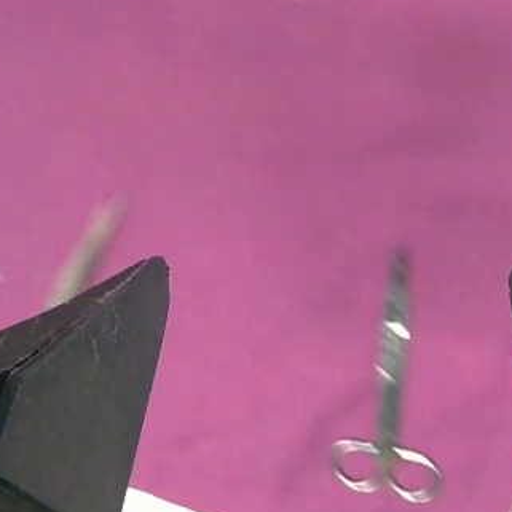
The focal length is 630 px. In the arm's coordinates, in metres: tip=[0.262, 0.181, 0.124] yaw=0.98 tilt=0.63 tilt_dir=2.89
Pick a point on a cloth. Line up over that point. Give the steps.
Cloth: pixel (329, 37)
Where the gripper would land: (407, 168)
Gap right in the image ≈ -0.032 m
Gap up in the image ≈ 0.051 m
Image right, in the arm's axes = (cos(yaw), sin(yaw)) = (cos(0.98), sin(0.98)) = (0.557, 0.830)
Image up, in the arm's axes = (-sin(yaw), cos(yaw)) = (-0.830, 0.557)
Move = gap right · image right + gap up · image up = -0.032 · (0.557, 0.830) + 0.051 · (-0.830, 0.557) = (-0.060, 0.002) m
Goal = tip + move = (0.262, 0.181) + (-0.060, 0.002) = (0.202, 0.183) m
Length of the move = √((-0.060)² + 0.002²) = 0.060 m
Lined up before moving (within 0.02 m)? 0.060 ≥ 0.02, so no
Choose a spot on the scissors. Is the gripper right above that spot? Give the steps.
Scissors: pixel (389, 453)
Where the gripper would land: (407, 168)
Gap right in the image ≈ -0.007 m
Gap up in the image ≈ -0.143 m
Image right, in the arm's axes = (cos(yaw), sin(yaw)) = (cos(0.98), sin(0.98)) = (0.557, 0.830)
Image up, in the arm's axes = (-sin(yaw), cos(yaw)) = (-0.830, 0.557)
Move = gap right · image right + gap up · image up = -0.007 · (0.557, 0.830) + (-0.143) · (-0.830, 0.557) = (0.115, -0.085) m
Goal = tip + move = (0.262, 0.181) + (0.115, -0.085) = (0.377, 0.096) m
Length of the move = √(0.115² + (-0.085)²) = 0.143 m
Lined up (within 0.02 m)? 0.143 ≥ 0.02, so no
